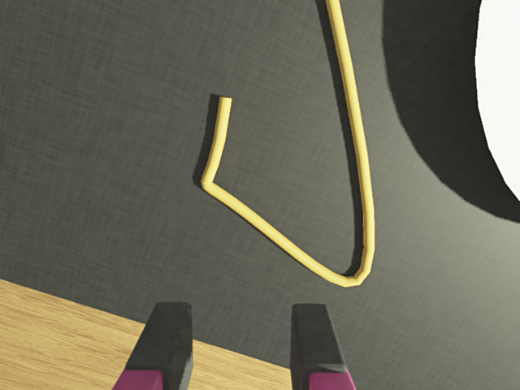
fingertips to point (244,253) (centimetres) = 10.1
point (99,110) horizontal side vs hand = left
point (99,110) offset above or below gripper aim (wrist camera) (centimetres) = 5.1 up
TCP approach distance point (99,110) (centimetres) = 9.2
claw alignment to point (269,342) (centimetres) = 0.9 right / 7.2 down
point (269,342) forward separation from the jaw tips along the gripper's pointing direction (centimetres) = 10.3
